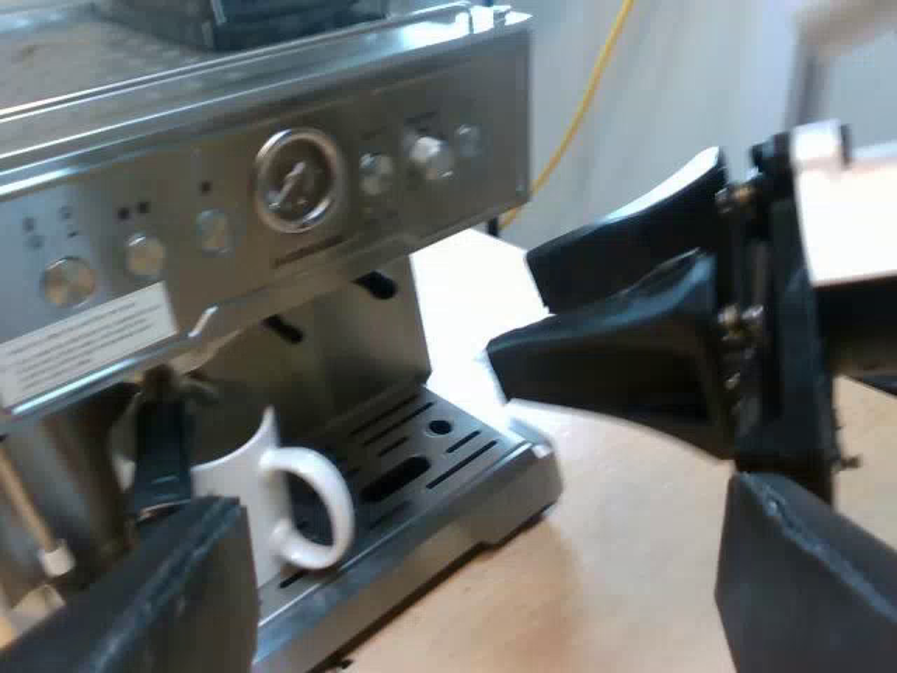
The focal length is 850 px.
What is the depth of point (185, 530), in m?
0.10
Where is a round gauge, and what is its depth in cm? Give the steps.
Position in the image: (300, 168)
Opposite edges: (300, 129), (300, 232)
Span in pixels = 232 − 129 = 103 px
Real span ≈ 4.4 cm
Distance = focal length × real span / span in pixels = 850 × 4.4 / 103 = 36.3 cm
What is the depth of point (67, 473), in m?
0.44
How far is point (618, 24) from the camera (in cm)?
141.3
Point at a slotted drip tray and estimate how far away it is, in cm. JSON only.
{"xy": [443, 484], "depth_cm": 53.3}
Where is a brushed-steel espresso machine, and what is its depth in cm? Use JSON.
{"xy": [216, 211], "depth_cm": 34.2}
